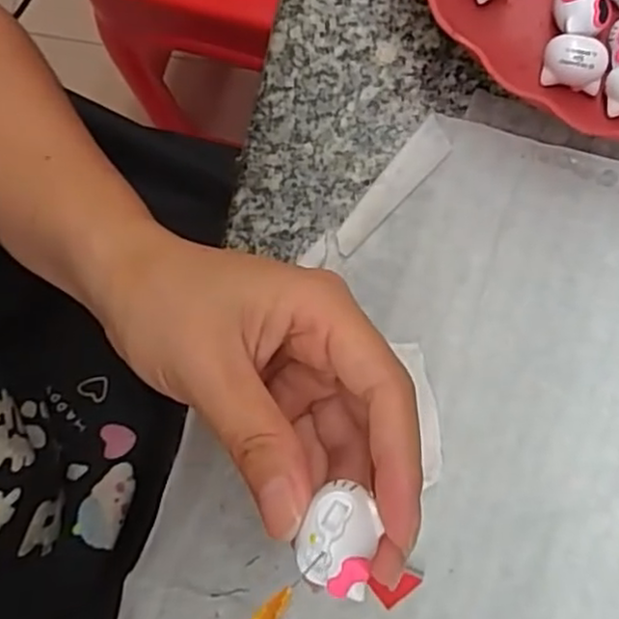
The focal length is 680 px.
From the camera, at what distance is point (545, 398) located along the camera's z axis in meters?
0.266

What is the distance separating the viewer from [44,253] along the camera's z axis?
25.5 cm

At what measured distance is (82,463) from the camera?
353mm

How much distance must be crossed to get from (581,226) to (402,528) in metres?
0.158

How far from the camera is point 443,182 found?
0.905 ft

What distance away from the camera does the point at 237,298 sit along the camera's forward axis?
0.203 m

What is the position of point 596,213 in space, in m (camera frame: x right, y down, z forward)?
(0.121, -0.041, 0.268)

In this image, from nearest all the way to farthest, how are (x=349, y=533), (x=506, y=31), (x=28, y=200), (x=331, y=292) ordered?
(x=349, y=533), (x=331, y=292), (x=28, y=200), (x=506, y=31)

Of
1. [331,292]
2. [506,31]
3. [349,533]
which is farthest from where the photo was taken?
[506,31]

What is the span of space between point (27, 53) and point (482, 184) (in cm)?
20.7

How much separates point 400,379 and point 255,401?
40 mm

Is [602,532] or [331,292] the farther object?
[602,532]

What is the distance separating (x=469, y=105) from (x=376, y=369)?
148mm

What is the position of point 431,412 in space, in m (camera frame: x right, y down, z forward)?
(0.050, 0.039, 0.271)

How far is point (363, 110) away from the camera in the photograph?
286mm

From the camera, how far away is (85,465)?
353 millimetres

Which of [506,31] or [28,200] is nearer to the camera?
[28,200]

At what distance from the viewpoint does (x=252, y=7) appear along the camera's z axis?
570mm

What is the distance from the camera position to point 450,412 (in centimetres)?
27.0

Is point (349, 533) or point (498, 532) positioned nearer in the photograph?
point (349, 533)

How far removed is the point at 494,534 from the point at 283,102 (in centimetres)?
19.6

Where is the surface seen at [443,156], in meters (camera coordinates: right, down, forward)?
(0.058, -0.066, 0.276)

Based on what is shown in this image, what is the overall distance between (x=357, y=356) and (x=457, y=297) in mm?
95
